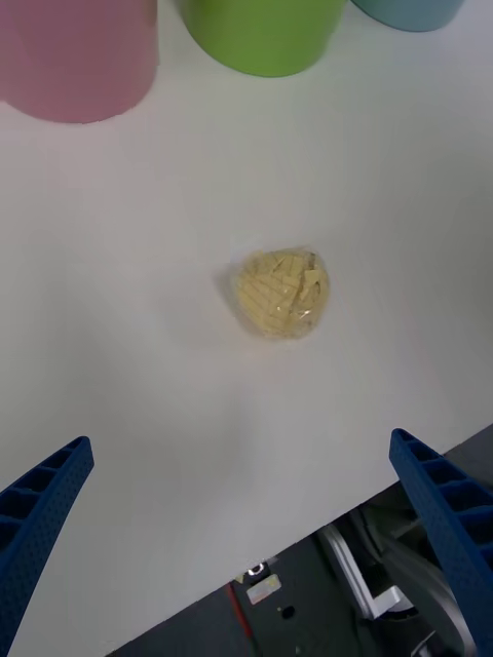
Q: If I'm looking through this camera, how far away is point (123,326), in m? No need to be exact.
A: 0.30 m
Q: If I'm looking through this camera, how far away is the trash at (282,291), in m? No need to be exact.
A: 0.26 m
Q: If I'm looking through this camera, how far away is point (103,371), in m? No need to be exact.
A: 0.29 m
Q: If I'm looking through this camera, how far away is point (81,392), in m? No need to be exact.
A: 0.28 m
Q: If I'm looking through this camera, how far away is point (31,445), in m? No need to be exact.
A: 0.27 m
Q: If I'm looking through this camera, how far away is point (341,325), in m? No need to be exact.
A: 0.33 m
